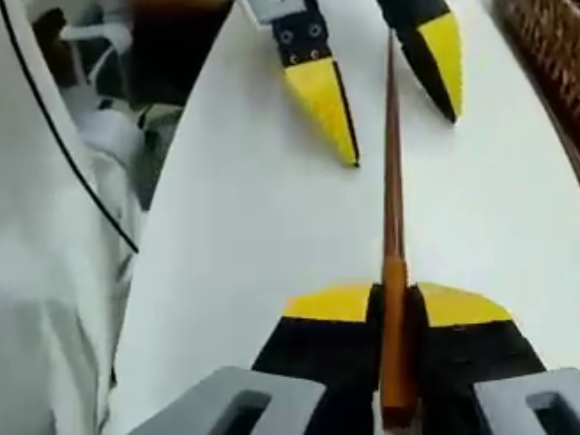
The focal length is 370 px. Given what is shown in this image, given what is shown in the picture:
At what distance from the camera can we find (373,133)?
169mm

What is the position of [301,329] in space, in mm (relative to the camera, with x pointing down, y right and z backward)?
(27, 2, -86)

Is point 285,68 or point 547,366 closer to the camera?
point 547,366

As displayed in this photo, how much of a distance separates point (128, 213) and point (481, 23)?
37.4 cm

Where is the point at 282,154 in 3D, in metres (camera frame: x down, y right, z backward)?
(-0.029, -0.004, -0.175)

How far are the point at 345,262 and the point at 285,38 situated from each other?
0.307ft

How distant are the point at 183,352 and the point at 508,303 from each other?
0.117m

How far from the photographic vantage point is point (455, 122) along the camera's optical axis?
0.520ft

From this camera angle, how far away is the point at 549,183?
12.8 cm

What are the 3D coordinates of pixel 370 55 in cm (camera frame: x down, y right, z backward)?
(-9.6, 4.6, -20.4)

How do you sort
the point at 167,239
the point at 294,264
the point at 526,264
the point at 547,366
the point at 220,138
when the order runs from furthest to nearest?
1. the point at 220,138
2. the point at 167,239
3. the point at 294,264
4. the point at 526,264
5. the point at 547,366

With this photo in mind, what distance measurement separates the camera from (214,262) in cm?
15.2

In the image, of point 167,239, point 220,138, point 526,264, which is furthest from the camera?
point 220,138

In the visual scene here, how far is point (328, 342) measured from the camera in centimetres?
8.1

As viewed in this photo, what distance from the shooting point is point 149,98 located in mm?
803

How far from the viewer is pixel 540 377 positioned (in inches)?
2.12

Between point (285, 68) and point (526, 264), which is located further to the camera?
point (285, 68)

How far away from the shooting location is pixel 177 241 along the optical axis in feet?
0.532

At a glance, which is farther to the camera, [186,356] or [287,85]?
[287,85]

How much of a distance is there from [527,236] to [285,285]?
0.303 ft

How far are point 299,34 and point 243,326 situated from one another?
117mm

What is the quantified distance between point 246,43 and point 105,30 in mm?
646

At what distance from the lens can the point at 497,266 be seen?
0.119 meters
